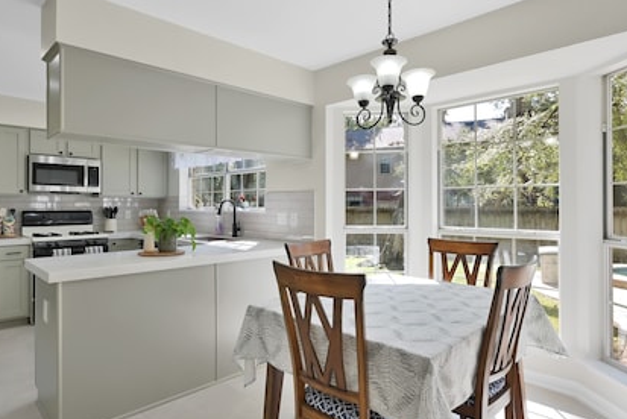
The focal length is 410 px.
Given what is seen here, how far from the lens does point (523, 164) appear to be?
3.06m

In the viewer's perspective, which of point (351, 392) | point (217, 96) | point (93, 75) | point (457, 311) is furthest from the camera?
point (217, 96)

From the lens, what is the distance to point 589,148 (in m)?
2.74

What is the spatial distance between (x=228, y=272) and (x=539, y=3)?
2504 millimetres

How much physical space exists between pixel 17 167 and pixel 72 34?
2791 millimetres

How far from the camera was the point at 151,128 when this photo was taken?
8.38 ft

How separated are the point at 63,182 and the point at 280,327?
12.5ft

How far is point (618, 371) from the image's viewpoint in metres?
2.65

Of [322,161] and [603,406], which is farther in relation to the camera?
[322,161]

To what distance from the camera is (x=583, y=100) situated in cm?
275

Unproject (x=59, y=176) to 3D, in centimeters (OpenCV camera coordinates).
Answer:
(-287, -37, 442)

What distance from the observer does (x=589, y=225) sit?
2765mm

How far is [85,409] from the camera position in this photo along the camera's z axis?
85.1 inches

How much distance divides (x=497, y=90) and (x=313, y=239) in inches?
71.4

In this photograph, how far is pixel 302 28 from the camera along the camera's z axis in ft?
8.95

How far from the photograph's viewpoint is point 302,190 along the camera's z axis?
3.73m

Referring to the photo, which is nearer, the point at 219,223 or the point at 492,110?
the point at 492,110

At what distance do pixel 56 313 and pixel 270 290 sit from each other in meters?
1.53

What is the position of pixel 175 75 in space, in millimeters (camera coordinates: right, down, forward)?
(-936, -904, 2684)

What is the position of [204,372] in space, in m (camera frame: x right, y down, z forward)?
(-0.74, 1.09, 2.73)

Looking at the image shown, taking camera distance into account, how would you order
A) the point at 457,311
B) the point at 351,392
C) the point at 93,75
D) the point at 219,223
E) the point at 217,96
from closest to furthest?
1. the point at 351,392
2. the point at 457,311
3. the point at 93,75
4. the point at 217,96
5. the point at 219,223

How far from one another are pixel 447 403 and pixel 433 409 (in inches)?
3.3

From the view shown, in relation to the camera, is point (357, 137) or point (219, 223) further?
point (219, 223)
